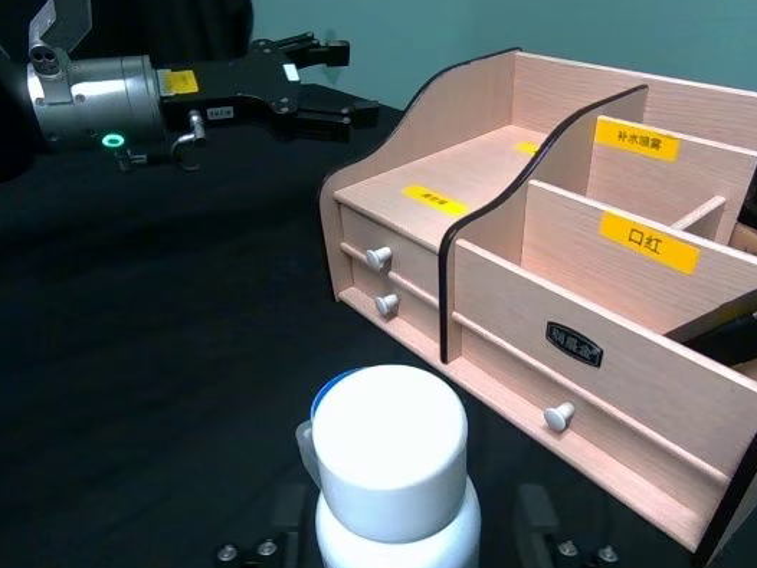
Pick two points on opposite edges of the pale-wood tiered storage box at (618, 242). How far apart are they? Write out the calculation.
Real size ~ 22.3 cm
Opposite edges: (495, 408), (733, 89)
Size in pixels = sqrt((733 - 495)**2 + (408 - 89)**2) = 398 px
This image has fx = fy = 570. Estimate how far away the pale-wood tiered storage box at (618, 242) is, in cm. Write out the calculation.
Distance = focal length * real size / size in pixels = 570 * 22.3 / 398 = 31.9 cm
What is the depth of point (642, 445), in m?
0.254
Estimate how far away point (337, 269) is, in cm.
39.8
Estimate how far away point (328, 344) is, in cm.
37.7
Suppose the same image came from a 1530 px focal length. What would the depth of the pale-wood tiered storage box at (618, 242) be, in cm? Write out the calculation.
Distance = focal length * real size / size in pixels = 1530 * 22.3 / 398 = 85.7 cm
